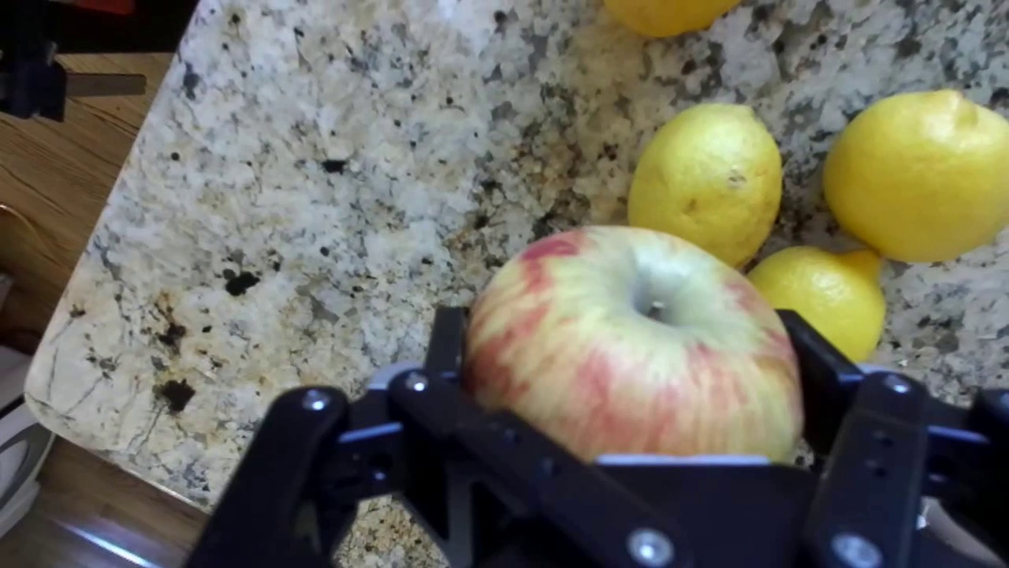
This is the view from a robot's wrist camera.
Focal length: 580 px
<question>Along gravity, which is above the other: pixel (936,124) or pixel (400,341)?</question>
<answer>pixel (936,124)</answer>
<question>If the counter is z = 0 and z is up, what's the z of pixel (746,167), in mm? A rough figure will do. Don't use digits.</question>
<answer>fifty-five millimetres</answer>
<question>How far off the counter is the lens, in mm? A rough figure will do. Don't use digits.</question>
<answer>two hundred sixty millimetres</answer>
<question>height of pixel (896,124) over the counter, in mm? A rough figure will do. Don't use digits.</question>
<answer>forty-four millimetres</answer>
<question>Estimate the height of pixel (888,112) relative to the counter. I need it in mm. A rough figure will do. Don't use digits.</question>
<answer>thirty-eight millimetres</answer>
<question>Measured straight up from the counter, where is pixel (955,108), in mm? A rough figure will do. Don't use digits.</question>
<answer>forty-nine millimetres</answer>
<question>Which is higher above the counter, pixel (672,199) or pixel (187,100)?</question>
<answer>pixel (672,199)</answer>
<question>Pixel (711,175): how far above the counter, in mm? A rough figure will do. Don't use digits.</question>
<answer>fifty-six millimetres</answer>
